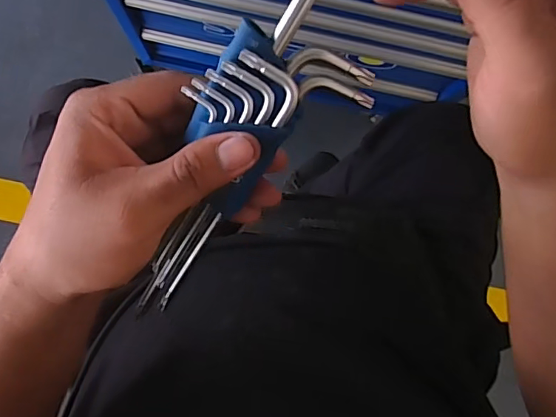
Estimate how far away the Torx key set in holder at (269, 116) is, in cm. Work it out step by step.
Opposite edges: (140, 300), (371, 74)
True size ~ 15.6 cm
Size in pixels = sqrt((371 - 140)**2 + (300 - 74)**2) = 323 px
Focal length ~ 510 px
Depth = focal length * true size / size in pixels = 510 * 15.6 / 323 = 24.6 cm
